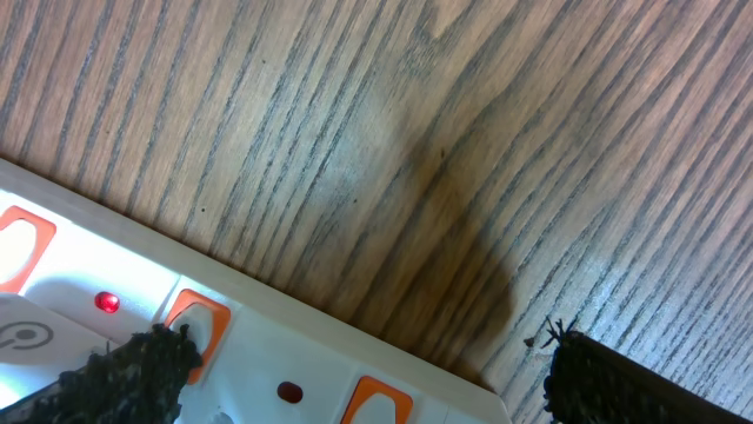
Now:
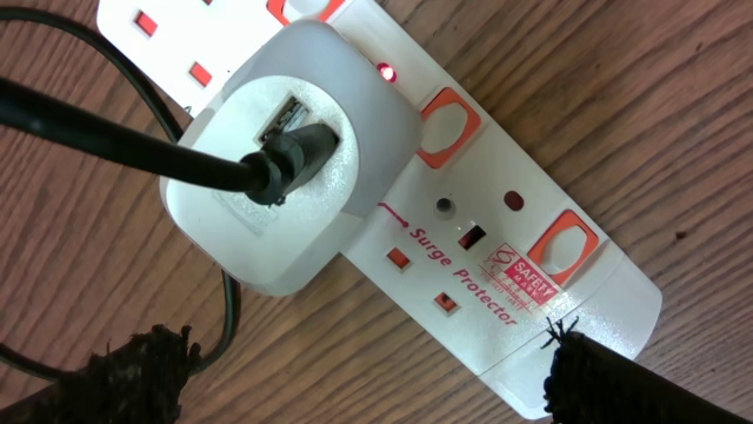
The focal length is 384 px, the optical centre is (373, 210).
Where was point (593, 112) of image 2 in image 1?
[373, 246]
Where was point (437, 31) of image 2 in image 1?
[188, 218]
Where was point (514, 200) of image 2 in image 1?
[290, 392]
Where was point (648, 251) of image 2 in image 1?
[506, 370]
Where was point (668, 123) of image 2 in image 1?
[454, 232]
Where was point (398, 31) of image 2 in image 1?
[115, 250]
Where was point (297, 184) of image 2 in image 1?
out of view
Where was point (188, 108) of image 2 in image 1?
out of view
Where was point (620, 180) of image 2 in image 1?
[436, 305]
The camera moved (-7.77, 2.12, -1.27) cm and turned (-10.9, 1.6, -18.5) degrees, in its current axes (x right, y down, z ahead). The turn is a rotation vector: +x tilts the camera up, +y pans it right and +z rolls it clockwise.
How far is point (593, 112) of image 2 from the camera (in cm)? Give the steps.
In image 1: (373, 246)
Lens distortion: small
Corrected for the turn = (373, 246) rotated by (10.9, -1.6, 18.5) degrees = (363, 170)
Parallax in x = 363 − 593 = -230 px
Pixels from centre = 363 − 373 = -10 px
Depth = (focal length × move right − pixels from centre × move ahead) / parallax = (384 × (-7.77) − (-10) × (-1.27)) / (-230) = (-2983.68 − 12.7) / (-230) = -2996.38 / (-230) = 13.0 cm
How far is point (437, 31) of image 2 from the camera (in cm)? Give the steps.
In image 1: (188, 218)
Lens distortion: small
Corrected for the turn = (188, 218) rotated by (10.9, -1.6, 18.5) degrees = (188, 81)
Parallax in x = 188 − 437 = -249 px
Pixels from centre = 188 − 373 = -185 px
Depth = (focal length × move right − pixels from centre × move ahead) / parallax = (384 × (-7.77) − (-185) × (-1.27)) / (-249) = (-2983.68 − 234.95) / (-249) = -3218.63 / (-249) = 12.9 cm
